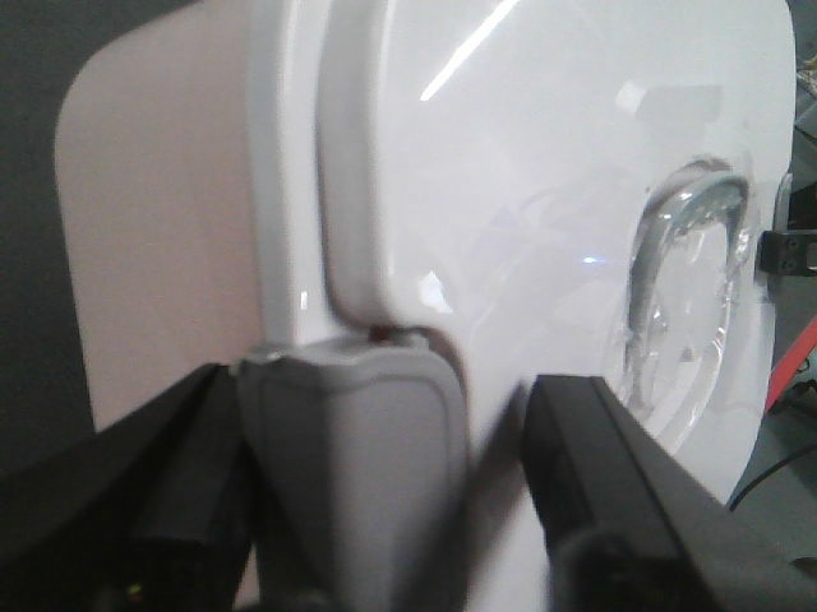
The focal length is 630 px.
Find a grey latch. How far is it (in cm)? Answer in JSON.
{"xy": [351, 472], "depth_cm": 8.3}
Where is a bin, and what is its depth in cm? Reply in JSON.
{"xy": [511, 191], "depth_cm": 11.0}
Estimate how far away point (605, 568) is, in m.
0.068
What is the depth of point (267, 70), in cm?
8.3
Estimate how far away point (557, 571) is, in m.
0.075
